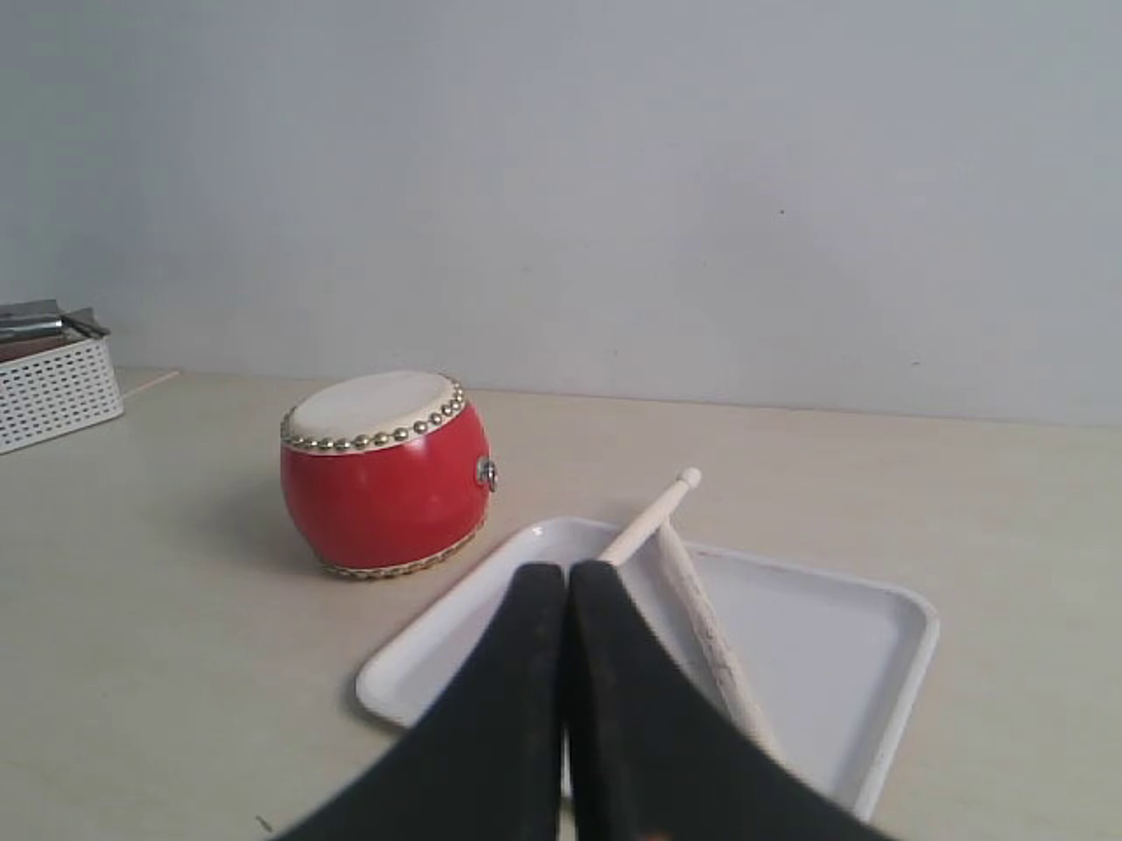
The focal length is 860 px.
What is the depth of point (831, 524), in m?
0.545
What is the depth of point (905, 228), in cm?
60.0
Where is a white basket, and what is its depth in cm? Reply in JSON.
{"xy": [55, 388], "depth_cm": 87.9}
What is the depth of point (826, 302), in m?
0.650
